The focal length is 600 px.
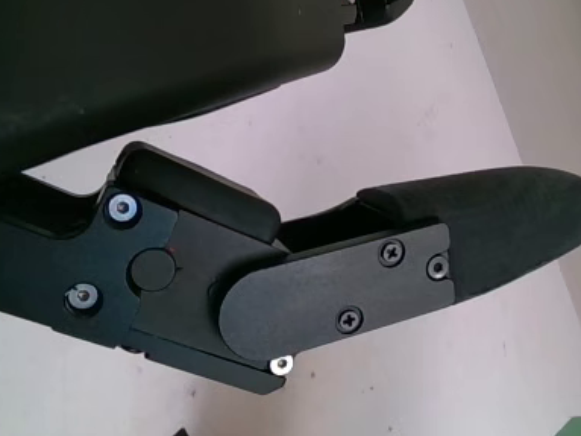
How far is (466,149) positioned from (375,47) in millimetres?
139

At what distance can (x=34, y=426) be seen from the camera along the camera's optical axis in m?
0.184

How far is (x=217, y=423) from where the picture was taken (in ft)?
0.800

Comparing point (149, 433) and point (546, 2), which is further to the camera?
point (546, 2)

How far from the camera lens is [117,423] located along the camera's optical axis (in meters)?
0.208

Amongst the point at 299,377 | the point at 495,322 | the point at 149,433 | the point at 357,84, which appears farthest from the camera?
the point at 495,322

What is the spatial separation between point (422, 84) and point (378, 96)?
0.221ft

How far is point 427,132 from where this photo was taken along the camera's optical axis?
426 mm

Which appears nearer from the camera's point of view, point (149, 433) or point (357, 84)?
point (149, 433)

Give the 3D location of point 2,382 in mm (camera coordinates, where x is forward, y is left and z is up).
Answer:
(178, 86, -49)

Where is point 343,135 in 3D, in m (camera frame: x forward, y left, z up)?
(0.343, -0.031, 0.047)

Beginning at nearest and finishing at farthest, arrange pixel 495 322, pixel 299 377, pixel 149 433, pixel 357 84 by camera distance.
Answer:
pixel 149 433
pixel 299 377
pixel 357 84
pixel 495 322

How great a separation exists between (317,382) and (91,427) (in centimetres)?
12.7

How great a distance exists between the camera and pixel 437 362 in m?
0.398

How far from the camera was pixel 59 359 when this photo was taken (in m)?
0.194

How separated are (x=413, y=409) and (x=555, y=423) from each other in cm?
27.9

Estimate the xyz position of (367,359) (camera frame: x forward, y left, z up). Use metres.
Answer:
(0.336, -0.043, -0.079)

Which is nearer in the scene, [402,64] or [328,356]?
[328,356]

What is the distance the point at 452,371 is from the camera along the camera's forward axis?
1.357 feet

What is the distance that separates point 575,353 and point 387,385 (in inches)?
15.83

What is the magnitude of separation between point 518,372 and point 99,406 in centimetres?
40.4

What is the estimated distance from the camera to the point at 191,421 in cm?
23.3

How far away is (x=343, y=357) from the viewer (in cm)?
31.8
